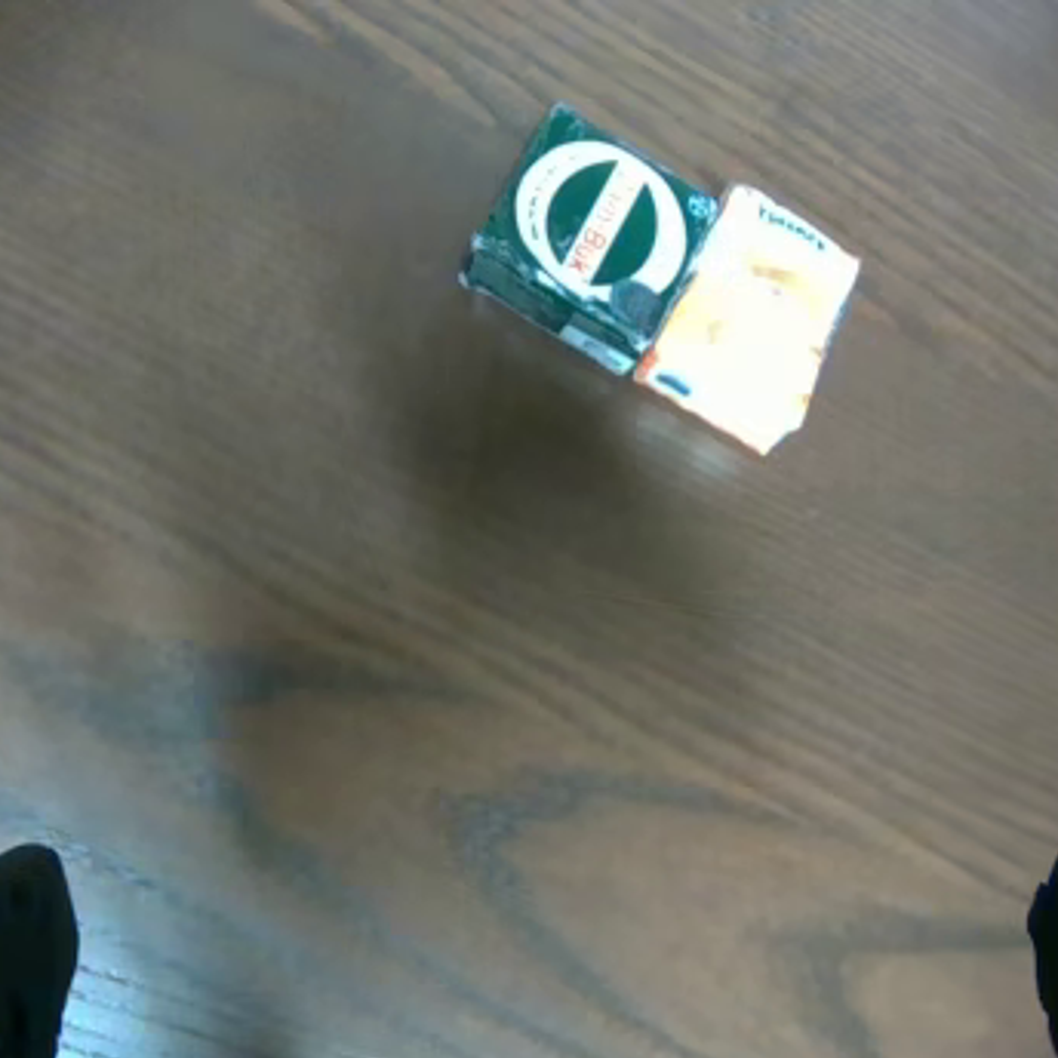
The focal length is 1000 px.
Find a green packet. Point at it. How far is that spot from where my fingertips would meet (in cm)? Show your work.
Where the fingertips would meet: at (534, 909), depth: about 9.5 cm
Green packet: at (595, 229), depth: about 30.7 cm
Forward = object depth - fingertip depth = 30.7 - 9.5 = 21.2 cm
Right of the fingertips: about 1.6 cm
Down from the fingertips: about -13.4 cm
Straight-line distance = sqrt(forward^2 + right^2 + down^2) = sqrt(21.2^2 + 1.6^2 + (-13.4)^2) = 25.1 cm
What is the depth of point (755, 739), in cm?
31.0
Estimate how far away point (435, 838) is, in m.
0.274
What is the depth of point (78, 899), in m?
0.245
